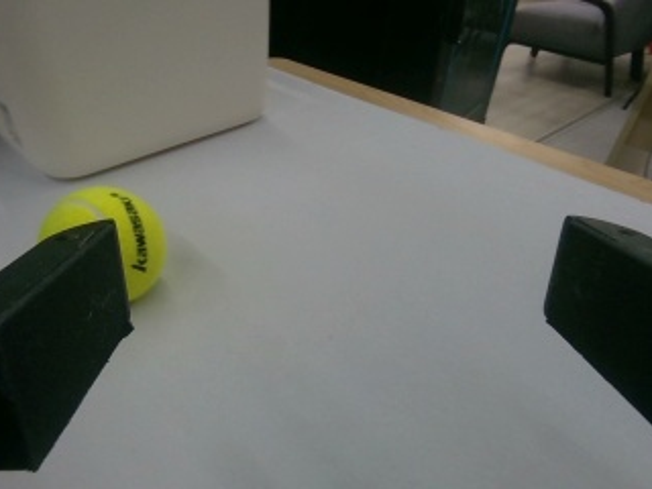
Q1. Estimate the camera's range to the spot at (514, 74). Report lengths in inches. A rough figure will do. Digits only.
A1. 122

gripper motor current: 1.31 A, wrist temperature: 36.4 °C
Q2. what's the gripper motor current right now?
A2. 1.31 A

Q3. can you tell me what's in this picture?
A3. a robot gripper's two dark fingers are open over a white tabletop, with a yellow tennis ball on the left, a white container behind it and a grey chair in the background.

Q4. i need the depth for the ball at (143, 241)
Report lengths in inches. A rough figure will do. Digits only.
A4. 9

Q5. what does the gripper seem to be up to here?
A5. probably reaching to pick something up

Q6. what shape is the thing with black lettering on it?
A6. it's round, like a sphere.

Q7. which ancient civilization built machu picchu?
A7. the inca

